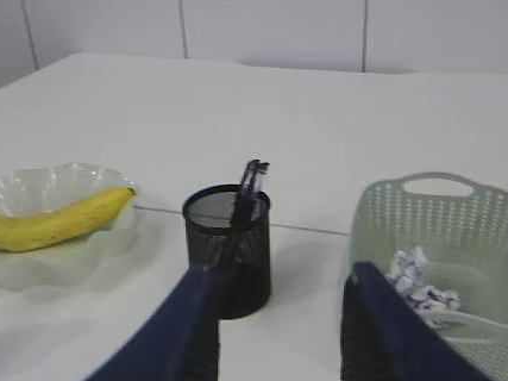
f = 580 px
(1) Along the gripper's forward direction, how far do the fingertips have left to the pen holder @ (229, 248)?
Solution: 339 mm
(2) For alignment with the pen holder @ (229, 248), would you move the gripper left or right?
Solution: Left
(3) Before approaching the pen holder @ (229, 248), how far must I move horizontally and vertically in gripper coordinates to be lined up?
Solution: 36 mm to the left, 213 mm down
